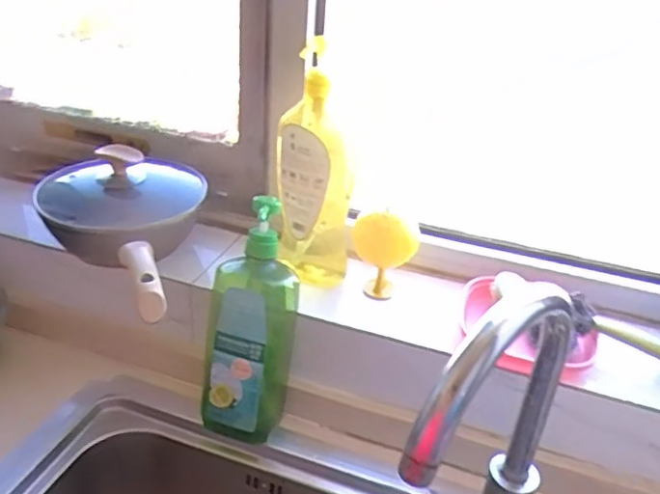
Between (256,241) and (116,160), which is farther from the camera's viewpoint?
(116,160)

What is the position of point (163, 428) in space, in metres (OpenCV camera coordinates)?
(-0.202, 0.221, 0.741)

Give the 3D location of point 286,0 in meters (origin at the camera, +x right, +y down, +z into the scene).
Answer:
(-0.055, -0.311, 0.769)

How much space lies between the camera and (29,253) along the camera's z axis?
831mm

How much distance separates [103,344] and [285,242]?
29.3cm

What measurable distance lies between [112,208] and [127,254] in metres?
0.154

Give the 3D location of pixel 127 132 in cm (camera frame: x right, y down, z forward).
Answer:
(-30.2, -17.1, 91.1)

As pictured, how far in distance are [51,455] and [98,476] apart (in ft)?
0.514

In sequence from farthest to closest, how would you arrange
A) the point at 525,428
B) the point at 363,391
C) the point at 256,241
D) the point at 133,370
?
the point at 133,370, the point at 363,391, the point at 256,241, the point at 525,428

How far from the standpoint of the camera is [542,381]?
1.639 ft

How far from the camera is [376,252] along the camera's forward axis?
704mm

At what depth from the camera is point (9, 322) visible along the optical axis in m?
0.870

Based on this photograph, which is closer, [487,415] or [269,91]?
[487,415]

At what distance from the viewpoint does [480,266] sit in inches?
30.74

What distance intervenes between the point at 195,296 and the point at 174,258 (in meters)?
0.075

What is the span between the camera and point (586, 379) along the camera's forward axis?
65.8 centimetres

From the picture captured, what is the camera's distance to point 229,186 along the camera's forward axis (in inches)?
34.26

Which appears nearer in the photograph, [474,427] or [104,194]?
[474,427]

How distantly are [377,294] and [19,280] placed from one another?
51.4 cm

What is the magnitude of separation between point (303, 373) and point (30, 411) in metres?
0.375

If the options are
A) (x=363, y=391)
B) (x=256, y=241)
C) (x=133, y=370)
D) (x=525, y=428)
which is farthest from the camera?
(x=133, y=370)

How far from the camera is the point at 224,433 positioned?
719 millimetres

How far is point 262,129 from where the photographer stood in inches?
33.58
